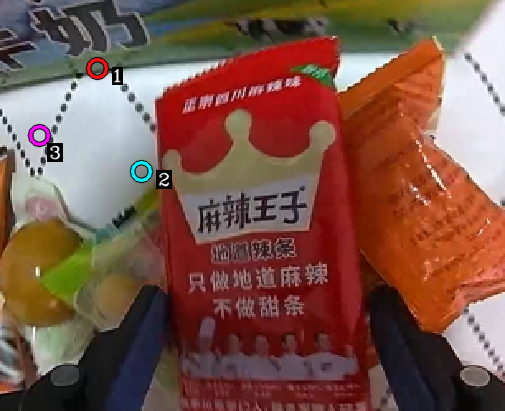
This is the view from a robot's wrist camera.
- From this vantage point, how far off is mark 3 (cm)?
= 14.7
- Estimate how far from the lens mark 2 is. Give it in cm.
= 14.0
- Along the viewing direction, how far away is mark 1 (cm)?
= 14.1
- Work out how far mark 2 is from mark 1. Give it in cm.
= 4.3
